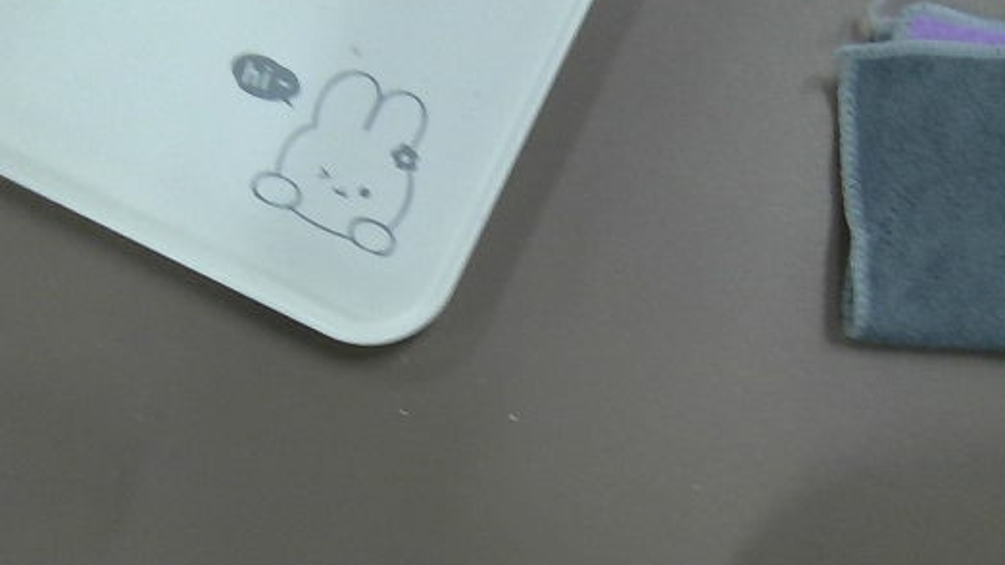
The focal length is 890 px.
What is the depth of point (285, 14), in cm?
35.0
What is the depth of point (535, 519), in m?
0.34
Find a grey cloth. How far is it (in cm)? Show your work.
Location: (994, 196)
Edges: (986, 20), (986, 352)
Apparent size = 352 − 20 = 332 px
Real size ≈ 13.0 cm
Depth = focal length × real size / apparent size = 890 × 13.0 / 332 = 34.8 cm
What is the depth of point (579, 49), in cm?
34.9
